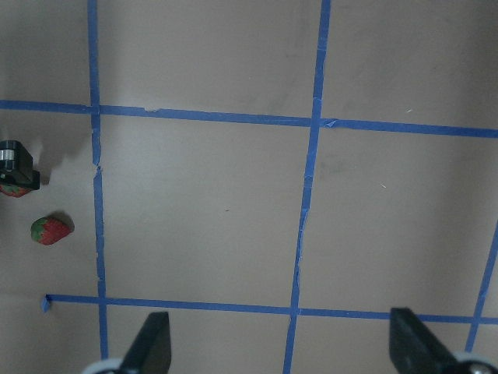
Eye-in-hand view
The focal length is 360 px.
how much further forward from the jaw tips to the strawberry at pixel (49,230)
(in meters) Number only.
0.239

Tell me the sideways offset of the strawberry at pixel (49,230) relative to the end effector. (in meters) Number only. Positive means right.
-0.239

